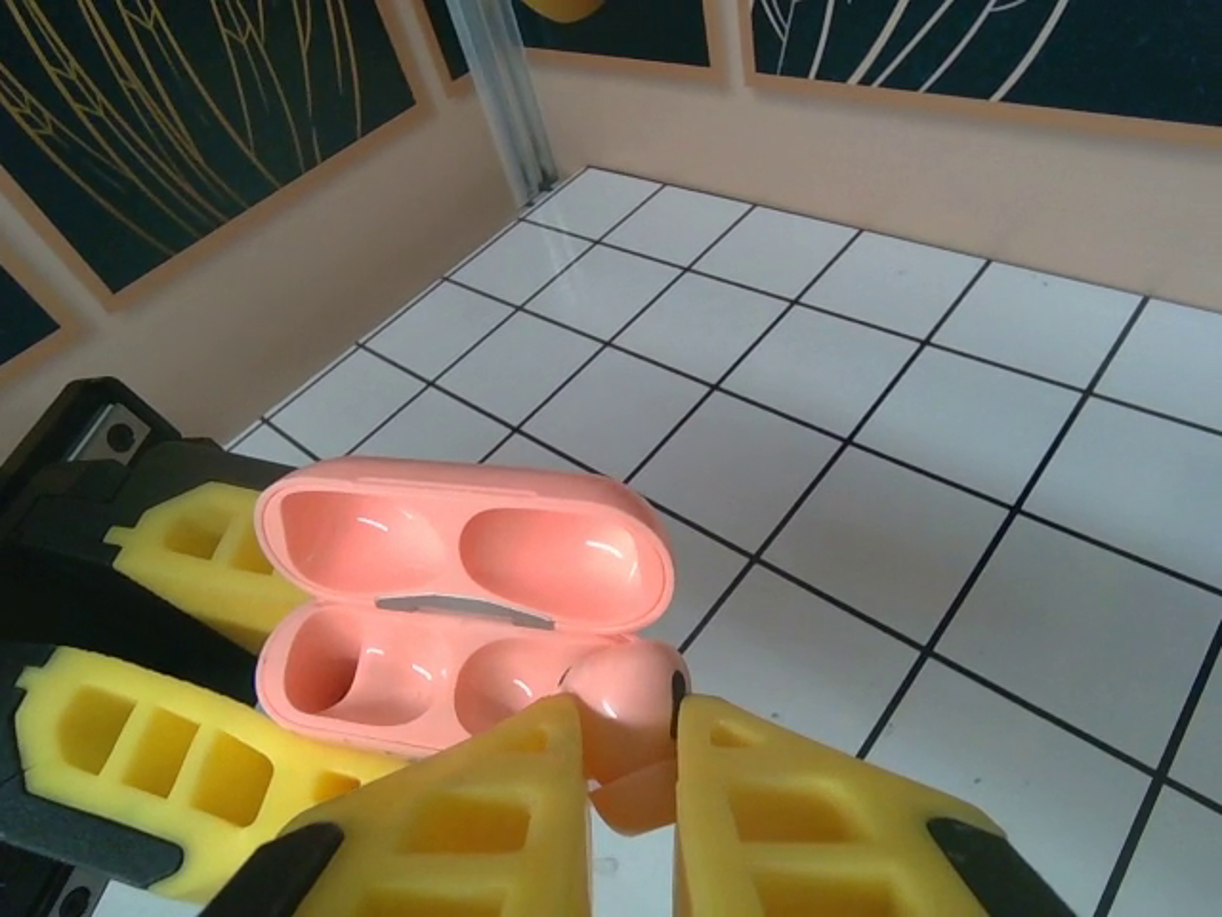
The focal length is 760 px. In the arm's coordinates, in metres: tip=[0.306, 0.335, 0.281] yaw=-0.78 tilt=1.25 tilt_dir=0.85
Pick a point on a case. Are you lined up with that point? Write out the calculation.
Case: pixel (558, 558)
Spot straight below the gripper: (627, 744)
Error right in the image ≈ -0.007 m
Error up in the image ≈ 0.023 m
Image right, in the arm's axes = (cos(yaw), sin(yaw)) = (cos(-0.78), sin(-0.78)) = (0.711, -0.703)
Image up, in the arm's axes = (-sin(yaw), cos(yaw)) = (0.703, 0.711)
Move = error right · image right + error up · image up = -0.007 · (0.711, -0.703) + 0.023 · (0.703, 0.711) = (0.011, 0.021) m
Target = tip + move = (0.306, 0.335) + (0.011, 0.021) = (0.317, 0.356) m
Length of the move = √(0.011² + 0.021²) = 0.024 m
Lined up (within 0.02 m)? 0.024 ≥ 0.02, so no
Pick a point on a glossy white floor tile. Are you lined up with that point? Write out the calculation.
Glossy white floor tile: pixel (1083, 621)
Spot straight below the gripper: (627, 744)
Error right in the image ≈ 0.171 m
Error up in the image ≈ 0.155 m
Image right, in the arm's axes = (cos(yaw), sin(yaw)) = (cos(-0.78), sin(-0.78)) = (0.711, -0.703)
Image up, in the arm's axes = (-sin(yaw), cos(yaw)) = (0.703, 0.711)
Move = error right · image right + error up · image up = 0.171 · (0.711, -0.703) + 0.155 · (0.703, 0.711) = (0.231, -0.010) m
Target = tip + move = (0.306, 0.335) + (0.231, -0.010) = (0.537, 0.325) m
Length of the move = √(0.231² + (-0.010)²) = 0.231 m
Lined up (within 0.02 m)? 0.231 ≥ 0.02, so no
